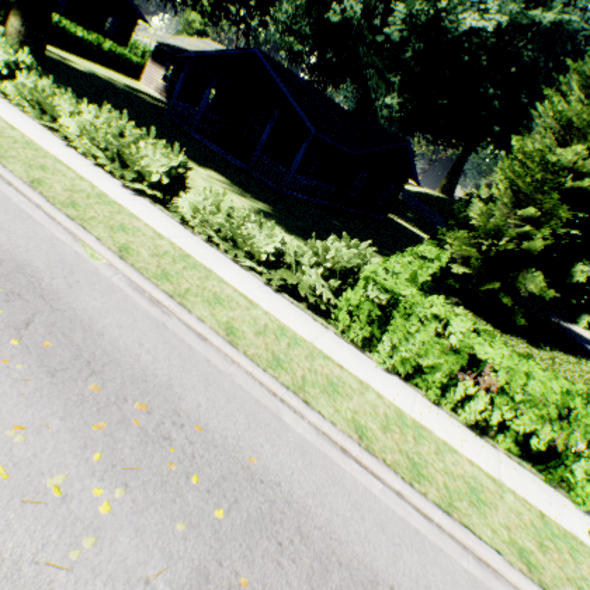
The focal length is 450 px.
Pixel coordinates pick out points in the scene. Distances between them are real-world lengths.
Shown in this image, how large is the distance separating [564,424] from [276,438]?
592 cm

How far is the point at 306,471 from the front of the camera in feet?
19.8

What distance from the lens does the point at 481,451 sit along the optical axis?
8.70 meters

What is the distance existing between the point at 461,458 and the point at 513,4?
33.0 metres

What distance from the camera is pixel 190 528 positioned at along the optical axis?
179 inches

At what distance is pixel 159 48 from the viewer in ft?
109

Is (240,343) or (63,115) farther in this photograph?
(63,115)

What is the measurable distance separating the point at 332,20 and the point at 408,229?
689 inches

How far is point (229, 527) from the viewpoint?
15.7 feet

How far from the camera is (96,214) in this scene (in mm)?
9240

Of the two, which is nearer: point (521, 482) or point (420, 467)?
point (420, 467)

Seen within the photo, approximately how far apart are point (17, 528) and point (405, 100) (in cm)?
3708

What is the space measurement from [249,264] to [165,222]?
90.6 inches

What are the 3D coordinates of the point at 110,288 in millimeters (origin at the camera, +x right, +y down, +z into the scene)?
(-3008, -138, 7362)

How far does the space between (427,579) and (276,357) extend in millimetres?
3686

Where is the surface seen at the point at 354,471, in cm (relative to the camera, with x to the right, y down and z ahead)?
(82, 239, 655)

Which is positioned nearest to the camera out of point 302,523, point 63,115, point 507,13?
point 302,523

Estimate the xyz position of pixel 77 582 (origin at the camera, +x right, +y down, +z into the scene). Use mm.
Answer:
(-1649, 2149, 3703)

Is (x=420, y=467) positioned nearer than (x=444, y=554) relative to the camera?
No

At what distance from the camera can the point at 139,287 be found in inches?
310

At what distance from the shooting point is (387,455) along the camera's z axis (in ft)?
23.1

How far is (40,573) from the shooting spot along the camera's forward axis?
362cm

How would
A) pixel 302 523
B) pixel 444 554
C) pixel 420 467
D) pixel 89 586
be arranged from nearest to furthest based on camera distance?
pixel 89 586, pixel 302 523, pixel 444 554, pixel 420 467
